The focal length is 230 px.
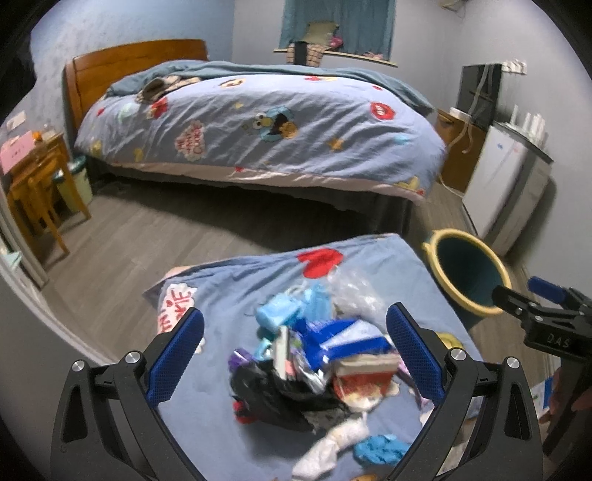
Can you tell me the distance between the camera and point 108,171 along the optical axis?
103.6 cm

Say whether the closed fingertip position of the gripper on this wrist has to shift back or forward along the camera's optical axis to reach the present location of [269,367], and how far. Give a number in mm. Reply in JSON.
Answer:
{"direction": "forward", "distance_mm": 109}

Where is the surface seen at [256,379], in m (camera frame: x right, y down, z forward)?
(-0.044, 0.147, 0.215)

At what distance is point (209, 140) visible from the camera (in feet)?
2.29

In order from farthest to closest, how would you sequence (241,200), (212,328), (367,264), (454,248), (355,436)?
1. (241,200)
2. (454,248)
3. (367,264)
4. (212,328)
5. (355,436)

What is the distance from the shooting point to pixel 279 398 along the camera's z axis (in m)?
0.20

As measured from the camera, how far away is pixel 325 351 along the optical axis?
0.741 ft

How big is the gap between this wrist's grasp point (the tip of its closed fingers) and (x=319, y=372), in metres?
0.13

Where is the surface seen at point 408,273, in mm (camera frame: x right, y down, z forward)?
(229, 58, 423)

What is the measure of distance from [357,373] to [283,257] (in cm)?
25.0

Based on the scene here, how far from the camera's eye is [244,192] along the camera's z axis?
101.1 centimetres

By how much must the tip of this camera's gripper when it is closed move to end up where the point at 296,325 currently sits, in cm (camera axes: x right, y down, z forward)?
(0.0, 6.0, 12.6)

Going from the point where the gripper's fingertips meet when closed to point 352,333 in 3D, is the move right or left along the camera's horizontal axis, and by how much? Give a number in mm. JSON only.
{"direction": "right", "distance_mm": 72}

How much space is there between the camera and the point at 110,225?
2.690ft

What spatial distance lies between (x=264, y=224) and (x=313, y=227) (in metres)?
0.19

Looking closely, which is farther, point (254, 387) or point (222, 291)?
point (222, 291)

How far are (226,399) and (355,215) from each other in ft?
2.79

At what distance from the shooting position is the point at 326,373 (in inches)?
8.80

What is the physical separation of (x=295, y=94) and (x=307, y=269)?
1.744ft

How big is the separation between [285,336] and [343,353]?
77 mm

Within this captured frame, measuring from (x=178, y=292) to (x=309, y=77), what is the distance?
0.80 m

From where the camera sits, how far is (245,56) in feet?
7.92

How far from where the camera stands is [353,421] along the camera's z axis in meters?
0.22

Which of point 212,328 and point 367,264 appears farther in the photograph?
point 367,264

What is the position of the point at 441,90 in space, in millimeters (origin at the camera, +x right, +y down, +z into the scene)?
(1845, -1964, 1946)

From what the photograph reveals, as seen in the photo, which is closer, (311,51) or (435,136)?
(435,136)

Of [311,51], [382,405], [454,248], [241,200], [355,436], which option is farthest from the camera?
[311,51]
